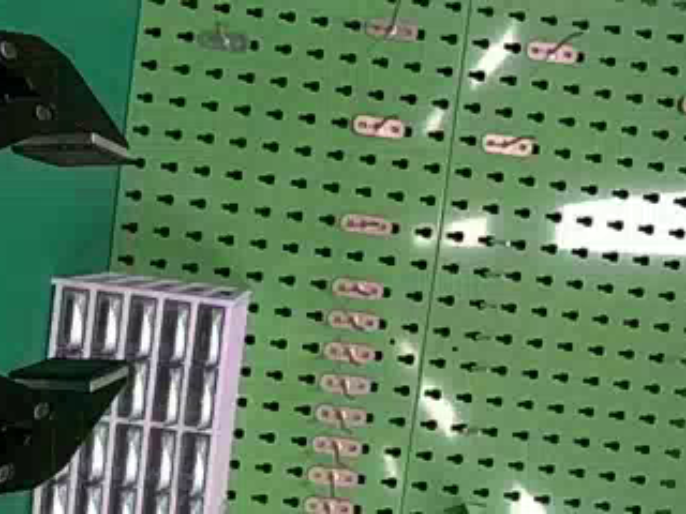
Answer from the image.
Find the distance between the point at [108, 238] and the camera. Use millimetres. 680 millimetres
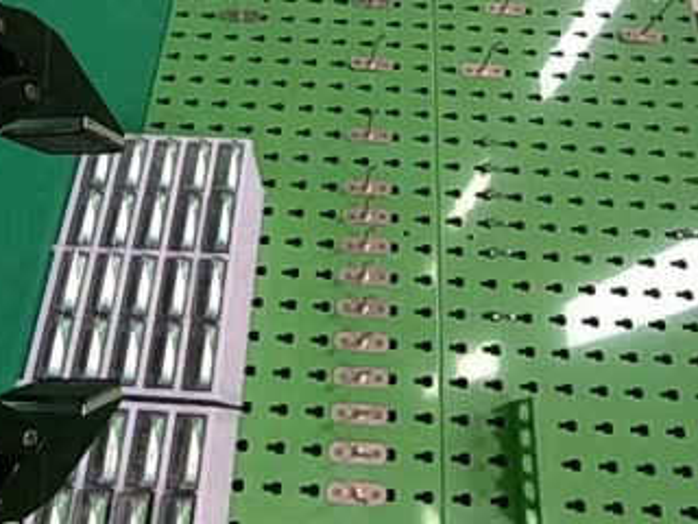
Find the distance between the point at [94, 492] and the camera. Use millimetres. 452 millimetres
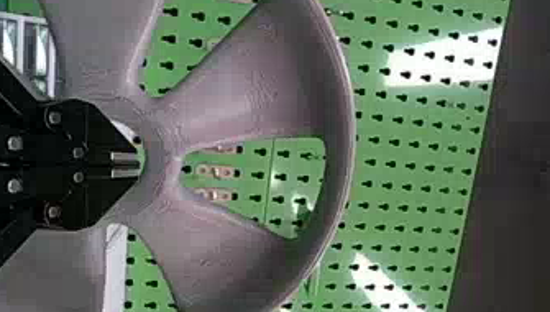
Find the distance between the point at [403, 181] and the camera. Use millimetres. 808 millimetres
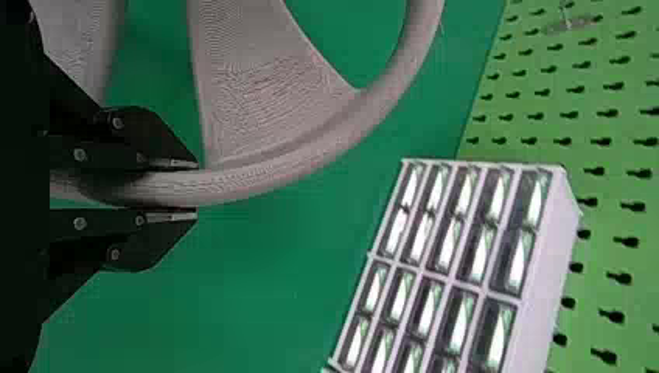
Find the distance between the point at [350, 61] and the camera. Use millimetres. 439 millimetres
